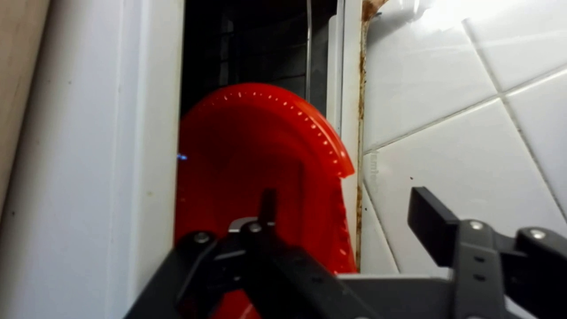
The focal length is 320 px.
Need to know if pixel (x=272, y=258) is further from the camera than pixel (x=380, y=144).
no

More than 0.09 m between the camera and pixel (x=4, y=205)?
yes

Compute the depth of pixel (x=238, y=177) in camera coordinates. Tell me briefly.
Roughly 0.215 m.

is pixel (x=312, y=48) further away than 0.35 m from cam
no

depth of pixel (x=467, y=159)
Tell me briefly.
Roughly 0.234 m from the viewpoint.

